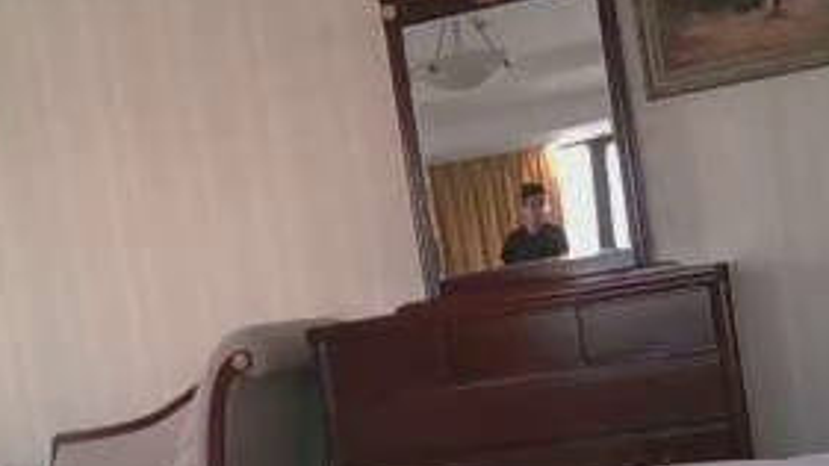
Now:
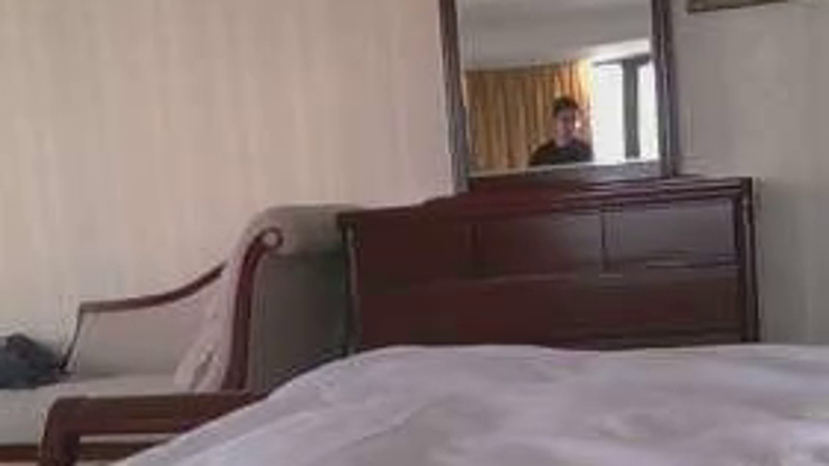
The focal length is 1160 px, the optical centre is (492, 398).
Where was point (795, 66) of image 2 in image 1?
[760, 145]
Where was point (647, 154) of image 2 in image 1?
[620, 242]
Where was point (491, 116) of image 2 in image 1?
[460, 209]
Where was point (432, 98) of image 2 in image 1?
[397, 203]
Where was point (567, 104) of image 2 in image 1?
[536, 189]
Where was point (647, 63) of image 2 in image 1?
[613, 145]
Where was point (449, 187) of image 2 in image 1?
[421, 292]
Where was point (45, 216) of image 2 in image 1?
[14, 348]
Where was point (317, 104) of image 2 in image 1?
[282, 217]
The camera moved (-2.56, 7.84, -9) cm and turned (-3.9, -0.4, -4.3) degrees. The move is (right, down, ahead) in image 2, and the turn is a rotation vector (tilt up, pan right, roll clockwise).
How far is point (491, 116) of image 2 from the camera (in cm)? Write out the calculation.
In image 1: (460, 209)
Lens distortion: small
Without the rotation = (460, 209) rotated by (3.9, 0.4, 4.3) degrees = (485, 125)
Disparity in y = 125 - 116 = 9 px, too small to triangulate
Depth by eye ≈ 359.5 cm
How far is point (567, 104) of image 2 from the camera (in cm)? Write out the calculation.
In image 1: (536, 189)
Lens distortion: small
Without the rotation = (536, 189) rotated by (3.9, 0.4, 4.3) degrees = (564, 111)
Disparity in y = 111 - 104 = 7 px, too small to triangulate
Depth by eye ≈ 353.3 cm
